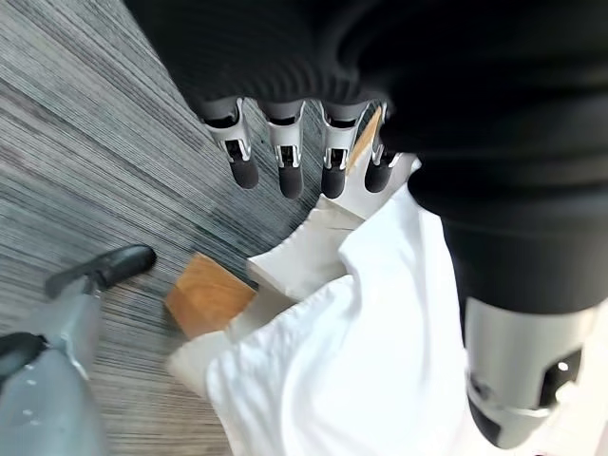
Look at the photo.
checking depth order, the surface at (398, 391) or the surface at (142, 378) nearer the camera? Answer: The surface at (398, 391).
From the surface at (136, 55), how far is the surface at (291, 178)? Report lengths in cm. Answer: 54.4 cm.
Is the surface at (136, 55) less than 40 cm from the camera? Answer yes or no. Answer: No.
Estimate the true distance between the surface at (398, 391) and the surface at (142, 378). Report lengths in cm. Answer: 60.8 cm.
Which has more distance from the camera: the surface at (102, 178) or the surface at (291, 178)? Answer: The surface at (102, 178).
